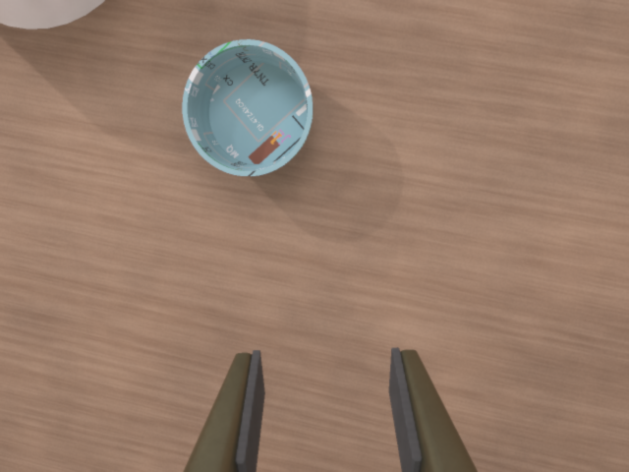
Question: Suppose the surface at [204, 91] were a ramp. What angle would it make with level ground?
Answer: 80°

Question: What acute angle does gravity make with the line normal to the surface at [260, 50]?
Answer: 82°

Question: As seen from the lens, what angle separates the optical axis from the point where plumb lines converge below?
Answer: 10°

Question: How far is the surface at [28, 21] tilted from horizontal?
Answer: 90°

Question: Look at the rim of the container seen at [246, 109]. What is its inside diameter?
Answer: 5 cm

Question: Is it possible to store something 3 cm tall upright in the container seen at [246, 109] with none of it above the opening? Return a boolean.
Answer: False

